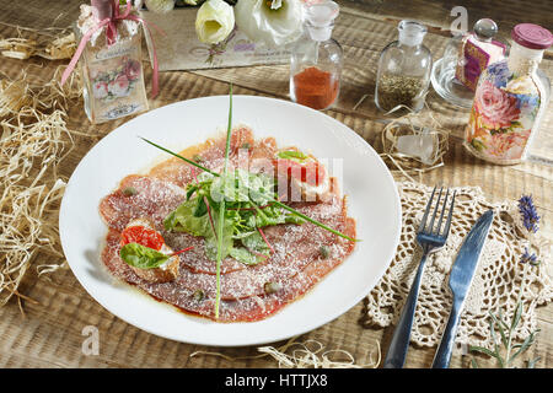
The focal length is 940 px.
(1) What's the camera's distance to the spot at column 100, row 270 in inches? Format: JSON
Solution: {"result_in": 31.3}
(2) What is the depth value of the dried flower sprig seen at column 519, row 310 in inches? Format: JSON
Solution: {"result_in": 31.2}
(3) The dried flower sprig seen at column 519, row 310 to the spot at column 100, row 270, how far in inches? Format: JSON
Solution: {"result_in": 14.0}
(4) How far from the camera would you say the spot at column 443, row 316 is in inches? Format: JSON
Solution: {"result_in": 31.3}
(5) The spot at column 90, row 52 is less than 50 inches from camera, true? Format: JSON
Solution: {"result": true}
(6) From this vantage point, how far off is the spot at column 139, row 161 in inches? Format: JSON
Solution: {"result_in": 35.5}
